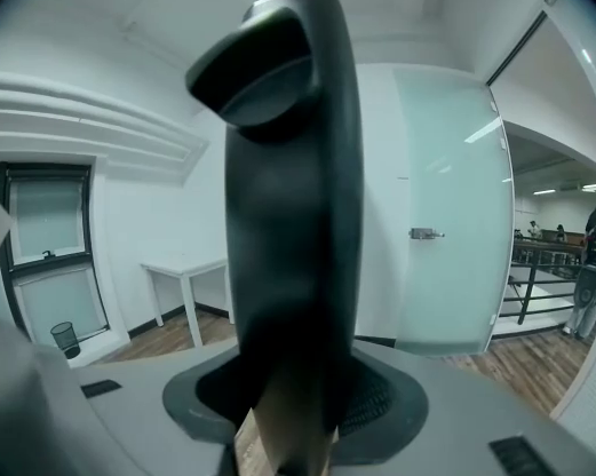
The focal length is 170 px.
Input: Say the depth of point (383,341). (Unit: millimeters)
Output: Approximately 1271 mm.
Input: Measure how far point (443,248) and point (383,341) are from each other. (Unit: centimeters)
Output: I'd say 90.8 cm.
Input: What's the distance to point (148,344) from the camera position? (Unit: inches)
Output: About 45.8 in from the camera.
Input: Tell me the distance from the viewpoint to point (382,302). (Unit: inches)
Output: The depth is 49.4 in.
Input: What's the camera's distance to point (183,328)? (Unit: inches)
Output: I'd estimate 60.1 in.
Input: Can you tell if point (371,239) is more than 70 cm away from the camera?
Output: yes
